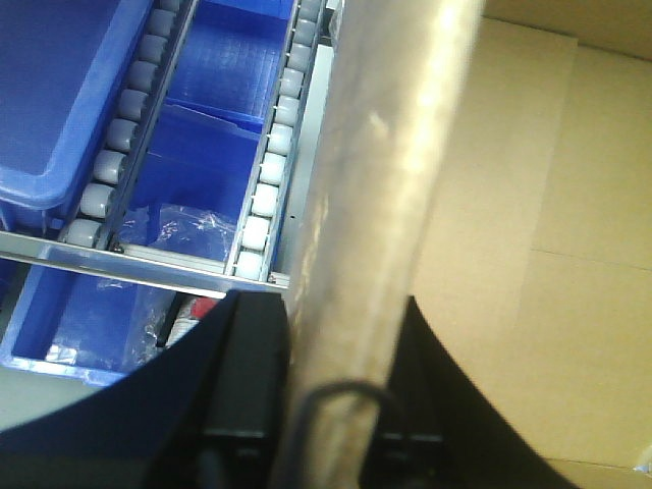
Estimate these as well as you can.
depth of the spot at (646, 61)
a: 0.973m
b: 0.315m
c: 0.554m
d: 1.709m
b: 0.315m
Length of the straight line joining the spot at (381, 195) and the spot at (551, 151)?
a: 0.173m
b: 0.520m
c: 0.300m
c: 0.300m
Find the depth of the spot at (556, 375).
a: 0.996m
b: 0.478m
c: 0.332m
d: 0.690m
c: 0.332m
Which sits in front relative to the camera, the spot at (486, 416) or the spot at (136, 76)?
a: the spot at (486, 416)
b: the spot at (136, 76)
a: the spot at (486, 416)
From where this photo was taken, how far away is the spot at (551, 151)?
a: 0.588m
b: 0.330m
b: 0.330m
